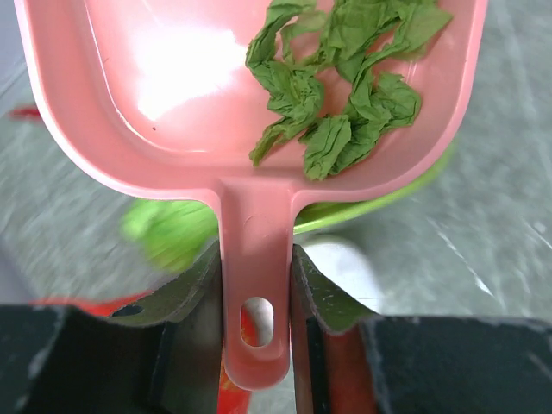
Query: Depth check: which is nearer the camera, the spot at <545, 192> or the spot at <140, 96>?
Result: The spot at <140, 96> is closer to the camera.
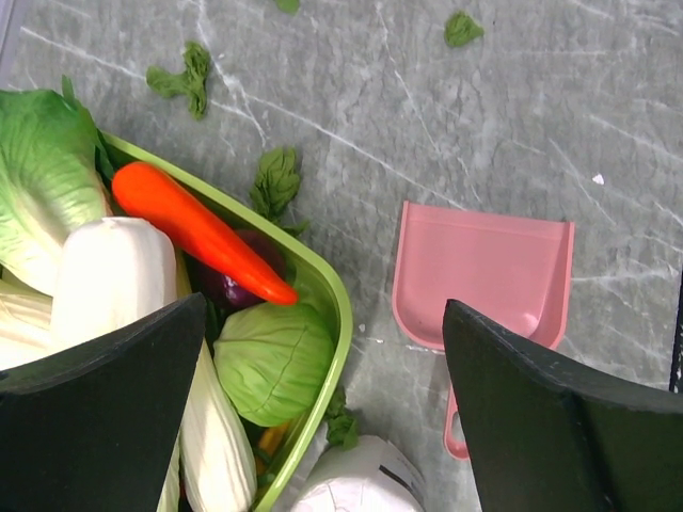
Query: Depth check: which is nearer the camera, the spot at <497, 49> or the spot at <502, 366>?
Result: The spot at <502, 366> is closer to the camera.
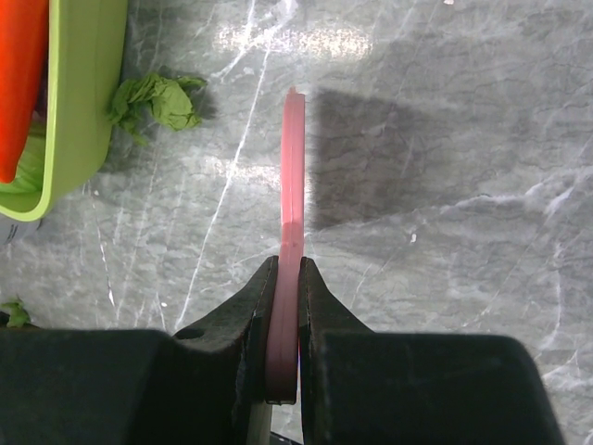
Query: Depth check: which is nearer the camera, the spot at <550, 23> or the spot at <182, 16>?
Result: The spot at <550, 23> is closer to the camera.
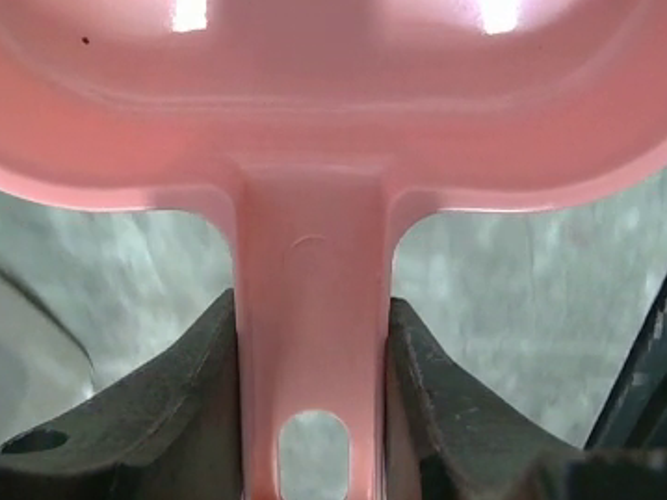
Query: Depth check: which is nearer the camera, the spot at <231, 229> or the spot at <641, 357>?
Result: The spot at <231, 229> is closer to the camera.
